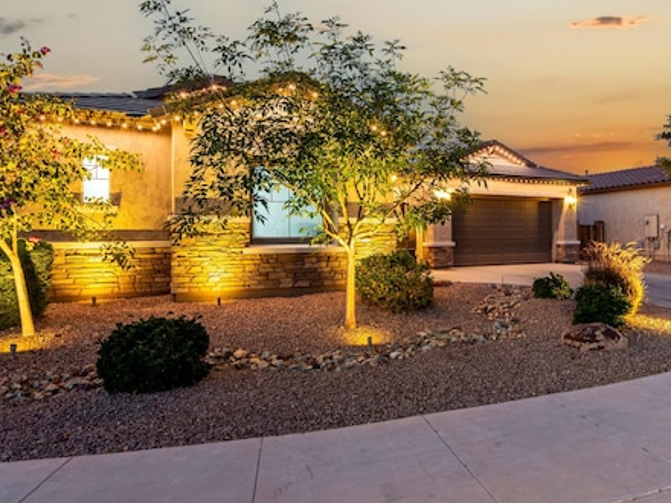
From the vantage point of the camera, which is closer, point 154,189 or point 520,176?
point 154,189

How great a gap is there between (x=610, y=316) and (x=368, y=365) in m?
3.91

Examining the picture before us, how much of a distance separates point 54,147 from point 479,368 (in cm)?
689

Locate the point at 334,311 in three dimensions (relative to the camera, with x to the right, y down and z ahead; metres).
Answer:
(0.02, 1.12, 9.82)

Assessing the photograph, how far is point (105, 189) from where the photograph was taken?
11834mm

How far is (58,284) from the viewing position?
11415 millimetres

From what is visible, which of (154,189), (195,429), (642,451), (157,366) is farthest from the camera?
(154,189)

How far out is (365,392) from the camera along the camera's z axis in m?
5.63

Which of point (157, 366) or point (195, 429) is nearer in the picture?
point (195, 429)

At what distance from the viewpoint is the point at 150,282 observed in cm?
1208

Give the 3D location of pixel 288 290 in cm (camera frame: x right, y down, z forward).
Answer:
(-100, 86, 1189)

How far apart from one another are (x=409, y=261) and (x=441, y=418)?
556 centimetres

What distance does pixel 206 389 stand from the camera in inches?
232

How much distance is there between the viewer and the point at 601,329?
6.97 metres

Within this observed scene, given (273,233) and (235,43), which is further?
(273,233)

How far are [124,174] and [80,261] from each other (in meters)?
2.03

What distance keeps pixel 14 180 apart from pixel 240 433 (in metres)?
5.37

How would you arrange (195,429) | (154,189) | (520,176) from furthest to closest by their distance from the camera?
(520,176), (154,189), (195,429)

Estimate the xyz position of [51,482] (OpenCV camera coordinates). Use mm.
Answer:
(-1995, 1633, 4023)

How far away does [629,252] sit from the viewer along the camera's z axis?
899cm

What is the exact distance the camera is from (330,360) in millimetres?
7056

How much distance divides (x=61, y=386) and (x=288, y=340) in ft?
9.75

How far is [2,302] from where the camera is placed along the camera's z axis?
882cm
